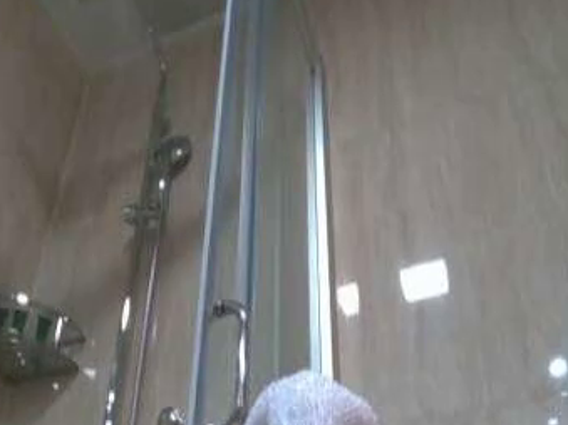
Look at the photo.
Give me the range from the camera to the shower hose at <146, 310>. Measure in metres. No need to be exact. Roughly 1.2m.
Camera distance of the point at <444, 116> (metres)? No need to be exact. Somewhere near 1.2m.
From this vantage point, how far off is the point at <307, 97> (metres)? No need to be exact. Maybe 1.3m.
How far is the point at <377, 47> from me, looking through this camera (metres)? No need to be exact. About 1.4m.
